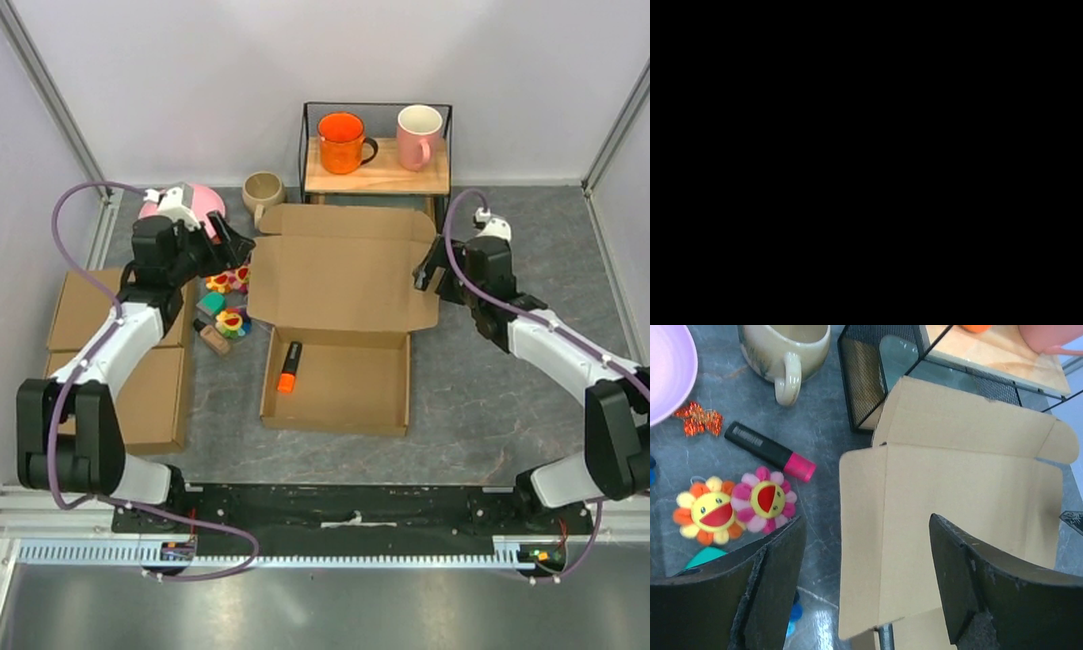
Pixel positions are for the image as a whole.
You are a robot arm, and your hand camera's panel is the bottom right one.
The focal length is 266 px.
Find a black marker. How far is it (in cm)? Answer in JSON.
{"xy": [770, 451], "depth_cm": 30.4}
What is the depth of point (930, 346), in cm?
24.3
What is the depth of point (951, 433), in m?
0.277
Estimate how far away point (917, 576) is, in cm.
27.6
